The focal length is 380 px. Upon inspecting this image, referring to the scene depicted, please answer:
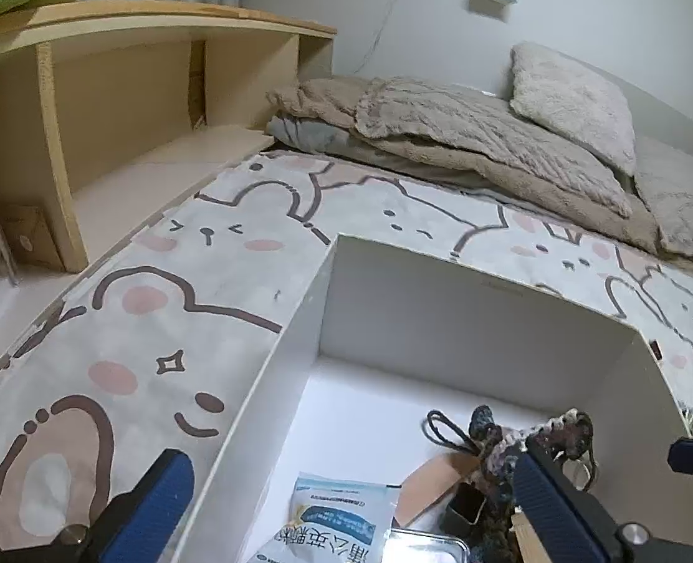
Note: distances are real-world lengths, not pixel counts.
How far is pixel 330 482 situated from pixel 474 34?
1.22 m

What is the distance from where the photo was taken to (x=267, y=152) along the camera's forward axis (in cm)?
73.5

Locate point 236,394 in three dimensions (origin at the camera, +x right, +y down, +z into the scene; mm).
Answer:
(-85, 85, 277)

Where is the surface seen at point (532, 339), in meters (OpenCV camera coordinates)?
(0.148, 0.042, 0.276)

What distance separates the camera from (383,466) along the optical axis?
0.795 ft

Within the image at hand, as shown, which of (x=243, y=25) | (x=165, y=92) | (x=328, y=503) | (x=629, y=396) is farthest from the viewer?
(x=165, y=92)

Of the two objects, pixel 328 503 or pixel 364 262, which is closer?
pixel 328 503

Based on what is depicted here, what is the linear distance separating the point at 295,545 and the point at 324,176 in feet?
2.02

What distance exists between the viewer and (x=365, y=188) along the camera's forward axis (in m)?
0.67

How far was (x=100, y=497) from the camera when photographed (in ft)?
0.59

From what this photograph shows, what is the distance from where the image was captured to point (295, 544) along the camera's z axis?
0.528 ft

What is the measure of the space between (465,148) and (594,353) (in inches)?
22.96

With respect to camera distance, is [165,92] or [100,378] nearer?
[100,378]

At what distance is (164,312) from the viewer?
0.33 m

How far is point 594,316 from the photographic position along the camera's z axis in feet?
0.84

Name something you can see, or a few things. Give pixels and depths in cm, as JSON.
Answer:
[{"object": "white open box", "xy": [454, 315], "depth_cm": 28.2}, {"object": "blue-white sachet", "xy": [323, 539], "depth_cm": 16.2}, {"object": "wooden shelf", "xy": [105, 101], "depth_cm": 55.3}]

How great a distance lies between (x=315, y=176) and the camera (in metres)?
0.67

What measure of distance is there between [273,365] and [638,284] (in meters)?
0.69
